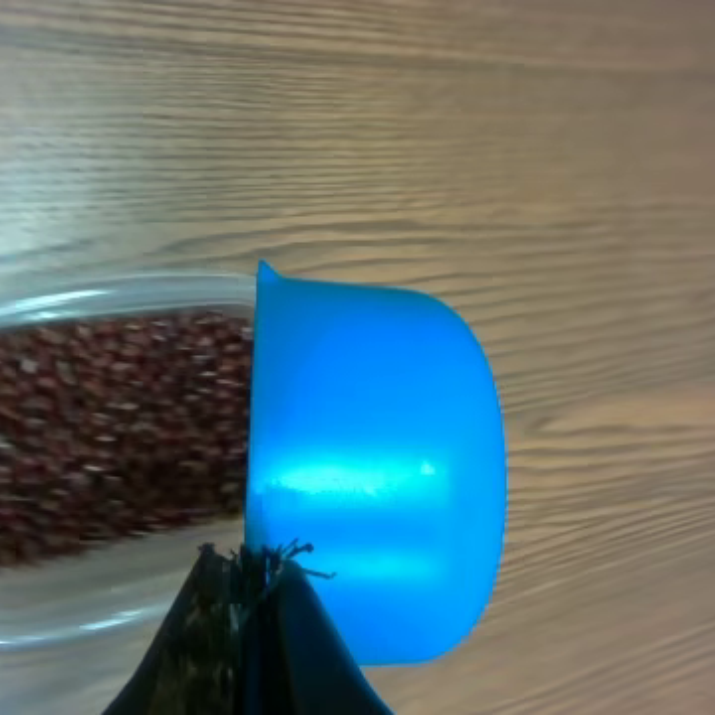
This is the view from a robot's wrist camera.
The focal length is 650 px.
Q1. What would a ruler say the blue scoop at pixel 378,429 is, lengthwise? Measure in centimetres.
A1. 7cm.

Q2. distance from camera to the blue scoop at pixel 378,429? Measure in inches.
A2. 4in.

